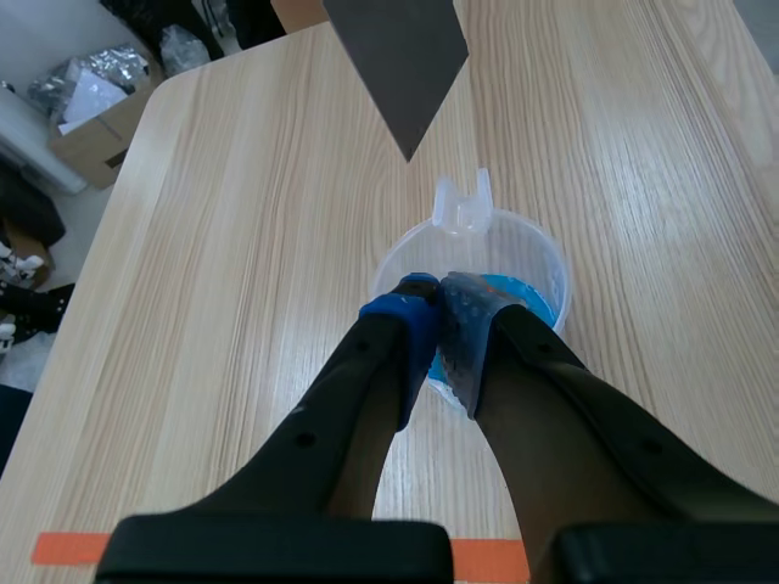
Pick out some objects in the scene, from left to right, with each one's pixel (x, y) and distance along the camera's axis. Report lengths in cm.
clear plastic bag: [23, 365], 161.6 cm
cardboard box: [96, 149], 189.9 cm
clear plastic bag: [122, 66], 193.5 cm
clear plastic bag: [181, 51], 199.0 cm
clear plastic cup: [465, 234], 25.0 cm

